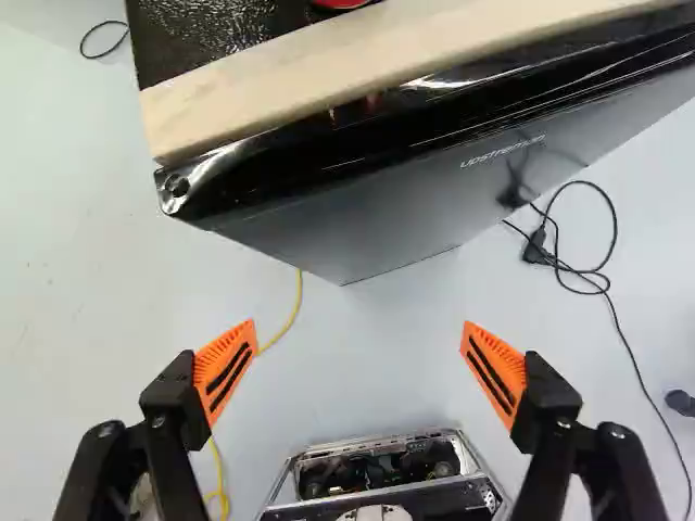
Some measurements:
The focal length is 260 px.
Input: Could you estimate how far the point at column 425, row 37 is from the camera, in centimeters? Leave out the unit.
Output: 15.4
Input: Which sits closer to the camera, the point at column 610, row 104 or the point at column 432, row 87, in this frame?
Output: point at column 432, row 87
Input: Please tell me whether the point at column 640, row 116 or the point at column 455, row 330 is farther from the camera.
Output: point at column 455, row 330
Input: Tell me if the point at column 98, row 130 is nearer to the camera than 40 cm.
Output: No
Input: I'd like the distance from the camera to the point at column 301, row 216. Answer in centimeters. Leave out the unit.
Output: 20.7
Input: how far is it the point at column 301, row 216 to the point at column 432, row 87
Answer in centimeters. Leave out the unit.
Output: 12.4
